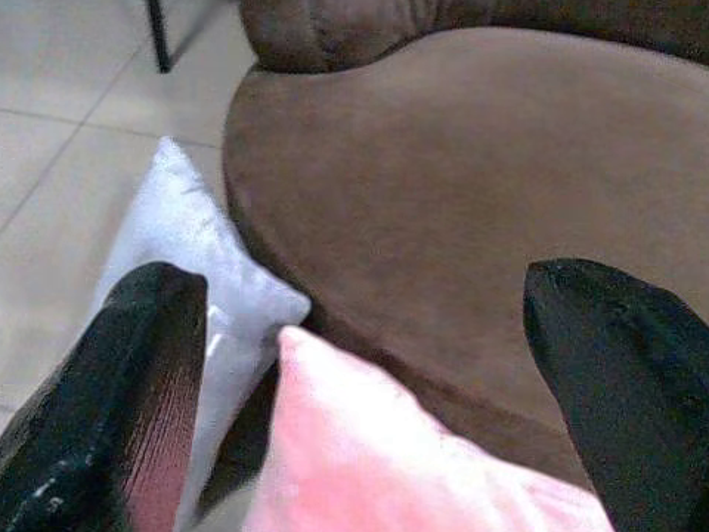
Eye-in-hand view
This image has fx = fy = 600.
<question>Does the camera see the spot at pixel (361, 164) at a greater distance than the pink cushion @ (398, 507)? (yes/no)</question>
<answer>Yes</answer>
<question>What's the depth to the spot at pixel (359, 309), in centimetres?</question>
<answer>~47 centimetres</answer>
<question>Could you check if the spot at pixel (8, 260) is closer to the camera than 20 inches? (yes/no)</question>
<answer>No</answer>
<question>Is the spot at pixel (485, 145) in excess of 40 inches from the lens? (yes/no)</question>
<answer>No</answer>
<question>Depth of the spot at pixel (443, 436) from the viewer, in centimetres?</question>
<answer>~44 centimetres</answer>
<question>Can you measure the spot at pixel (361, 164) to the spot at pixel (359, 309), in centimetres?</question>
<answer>~13 centimetres</answer>
